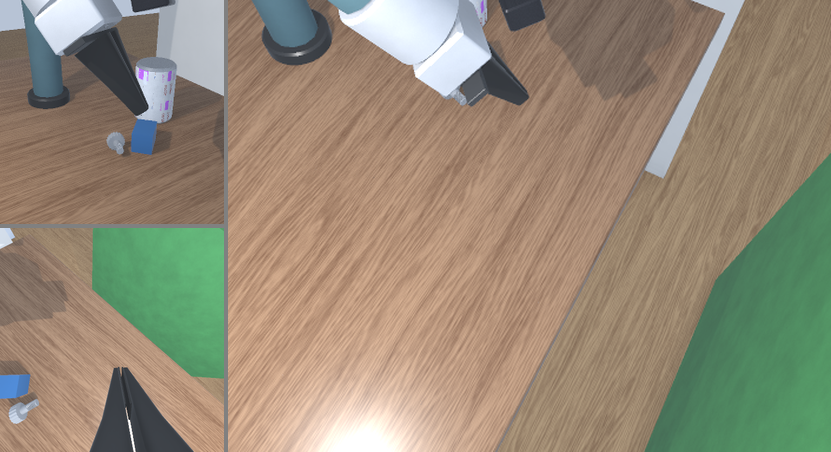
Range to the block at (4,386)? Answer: Maybe 6.6 in.
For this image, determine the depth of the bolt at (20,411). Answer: Close to 6.9 in.
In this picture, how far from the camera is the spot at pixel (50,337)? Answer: The depth is 9.1 in.
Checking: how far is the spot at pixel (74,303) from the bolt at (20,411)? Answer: Close to 8.9 in.
